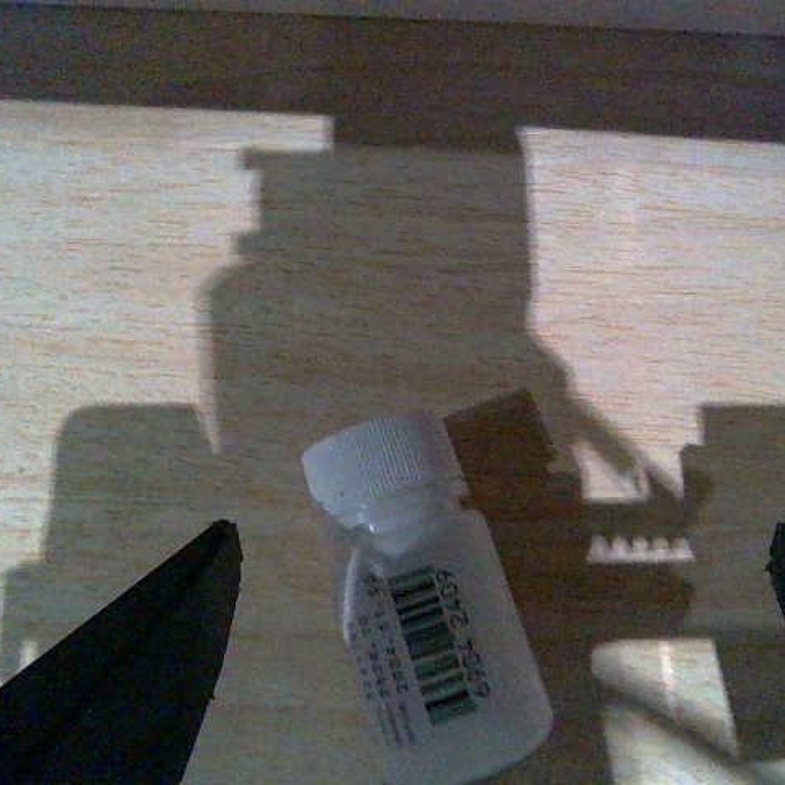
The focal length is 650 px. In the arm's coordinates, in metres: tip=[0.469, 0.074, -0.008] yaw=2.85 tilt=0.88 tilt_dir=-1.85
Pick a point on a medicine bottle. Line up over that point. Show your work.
Medicine bottle: at (424, 622)
Where the gripper would land: (498, 549)
Offset right in the picture ≈ -0.012 m
Offset up in the picture ≈ -0.012 m
Picture right, in the arm's axes = (cos(yaw), sin(yaw)) = (cos(2.85), sin(2.85)) = (-0.958, 0.287)
Picture up, in the arm's axes = (-sin(yaw), cos(yaw)) = (-0.287, -0.958)
Move = offset right × picture right + offset up × picture up = -0.012 × (-0.958, 0.287) + (-0.012) × (-0.287, -0.958) = (0.015, 0.008) m
New position = tip + move = (0.469, 0.074) + (0.015, 0.008) = (0.484, 0.082) m
Length of the move = √(0.015² + 0.008²) = 0.017 m
Lined up to begin with (within 0.02 m)? 0.017 < 0.02, so yes
